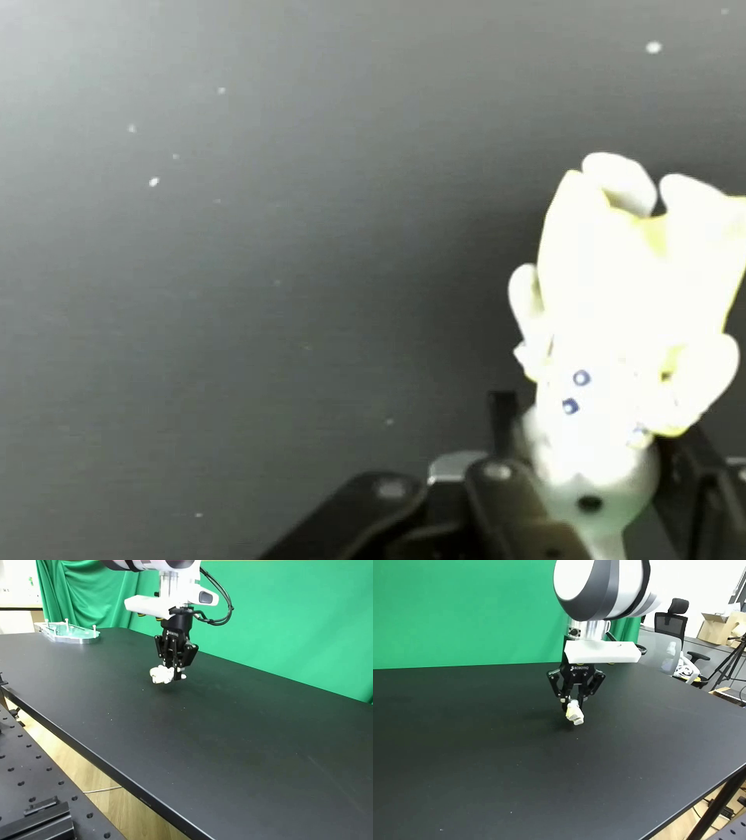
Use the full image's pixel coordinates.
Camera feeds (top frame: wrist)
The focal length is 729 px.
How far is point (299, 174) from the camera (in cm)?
17.7
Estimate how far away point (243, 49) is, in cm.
16.7
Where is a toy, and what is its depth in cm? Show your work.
Pixel: (635, 289)
Opposite edges: (513, 311), (707, 408)
Span in the image = sqrt((707 - 513)^2 + (408 - 311)^2) = 217 px
Actual span: about 4.5 cm
Depth = focal length * actual span / span in the image = 729 * 4.5 / 217 = 15.1 cm
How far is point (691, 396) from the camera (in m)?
0.14
